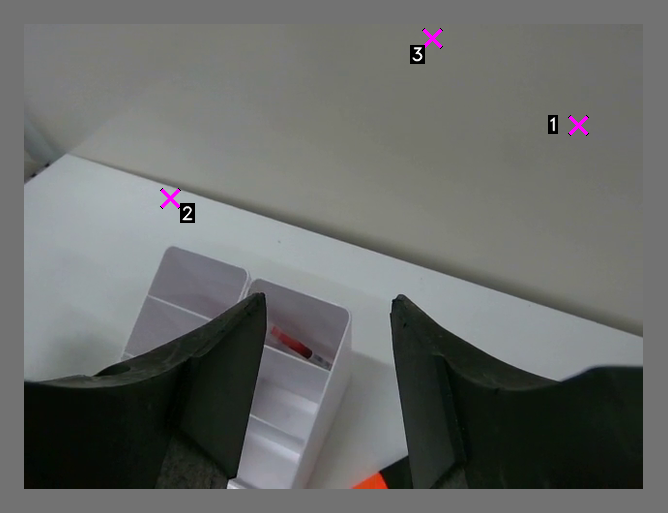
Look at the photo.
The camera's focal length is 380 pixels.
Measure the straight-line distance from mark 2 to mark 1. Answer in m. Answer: 0.548
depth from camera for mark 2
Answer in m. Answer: 0.597
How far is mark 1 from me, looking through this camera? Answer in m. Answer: 0.284
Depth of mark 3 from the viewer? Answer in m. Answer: 0.280
